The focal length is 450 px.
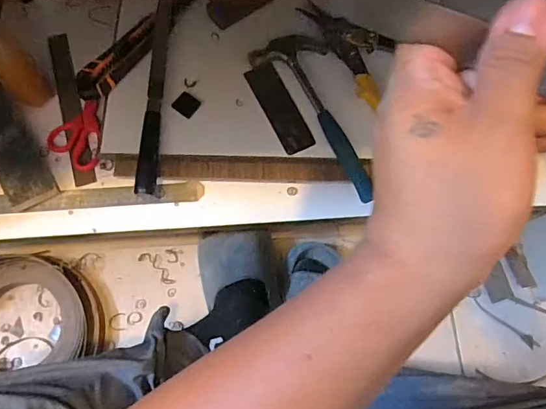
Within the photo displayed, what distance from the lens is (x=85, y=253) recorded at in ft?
2.351

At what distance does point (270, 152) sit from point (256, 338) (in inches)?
16.19

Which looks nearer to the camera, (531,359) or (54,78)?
(54,78)

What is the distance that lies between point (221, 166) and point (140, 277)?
24.4cm

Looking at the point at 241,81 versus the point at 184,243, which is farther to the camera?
the point at 184,243

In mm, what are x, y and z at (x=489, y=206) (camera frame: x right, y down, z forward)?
(82, 1, 172)

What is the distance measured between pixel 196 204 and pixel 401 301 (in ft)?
1.489

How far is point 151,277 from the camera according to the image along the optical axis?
0.716 m

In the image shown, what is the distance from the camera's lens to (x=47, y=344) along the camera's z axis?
0.687 meters

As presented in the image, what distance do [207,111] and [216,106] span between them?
0.047 ft

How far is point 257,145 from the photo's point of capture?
1.969 ft

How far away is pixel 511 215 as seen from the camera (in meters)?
0.175

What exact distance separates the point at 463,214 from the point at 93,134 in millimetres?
556

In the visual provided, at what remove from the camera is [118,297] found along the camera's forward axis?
0.705 metres

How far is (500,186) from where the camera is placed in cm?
17.1

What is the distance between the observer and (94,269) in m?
0.719

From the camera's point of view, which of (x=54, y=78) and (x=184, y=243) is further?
(x=184, y=243)

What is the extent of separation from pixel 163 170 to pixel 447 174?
46.5 centimetres

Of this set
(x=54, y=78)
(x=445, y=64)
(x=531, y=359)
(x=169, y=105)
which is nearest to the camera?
(x=445, y=64)

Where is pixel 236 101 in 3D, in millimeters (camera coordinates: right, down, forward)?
(-49, -138, 602)

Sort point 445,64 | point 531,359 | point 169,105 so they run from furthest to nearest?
point 531,359
point 169,105
point 445,64

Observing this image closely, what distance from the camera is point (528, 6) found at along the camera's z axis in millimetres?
179

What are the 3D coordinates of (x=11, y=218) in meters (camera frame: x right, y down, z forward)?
(-0.345, 0.018, 0.592)
